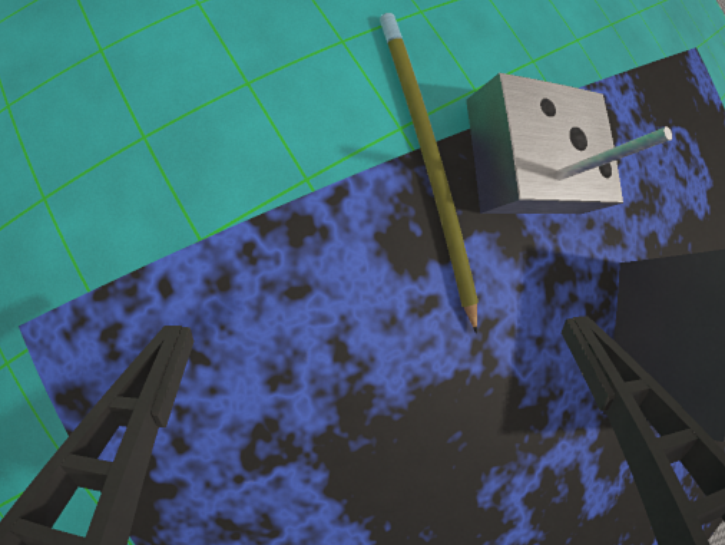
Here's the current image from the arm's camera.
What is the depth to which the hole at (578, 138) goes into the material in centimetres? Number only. 0.6
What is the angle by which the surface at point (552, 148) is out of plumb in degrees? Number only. 90
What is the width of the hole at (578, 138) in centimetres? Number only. 1.1
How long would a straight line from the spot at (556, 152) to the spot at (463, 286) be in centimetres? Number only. 6.8
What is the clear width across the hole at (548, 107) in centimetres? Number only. 0.9
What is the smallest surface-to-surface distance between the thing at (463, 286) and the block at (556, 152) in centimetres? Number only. 1.5
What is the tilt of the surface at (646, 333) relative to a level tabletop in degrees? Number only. 90
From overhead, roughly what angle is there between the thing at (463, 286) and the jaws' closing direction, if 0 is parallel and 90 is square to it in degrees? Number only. 76
